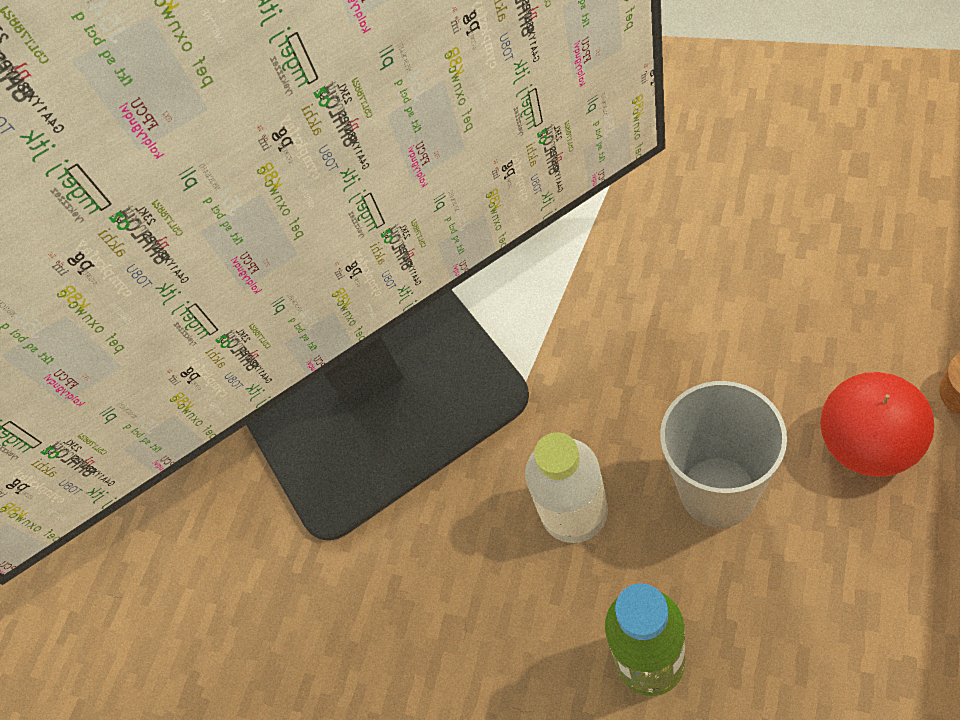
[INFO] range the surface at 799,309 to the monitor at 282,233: 44 centimetres
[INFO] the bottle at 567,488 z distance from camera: 64 centimetres
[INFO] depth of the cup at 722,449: 71 centimetres
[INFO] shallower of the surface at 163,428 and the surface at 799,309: the surface at 163,428
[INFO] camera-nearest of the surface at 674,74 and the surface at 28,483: the surface at 28,483
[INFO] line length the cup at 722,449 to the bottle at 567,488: 15 centimetres
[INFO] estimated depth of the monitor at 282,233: 59 centimetres
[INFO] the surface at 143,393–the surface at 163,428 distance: 4 centimetres
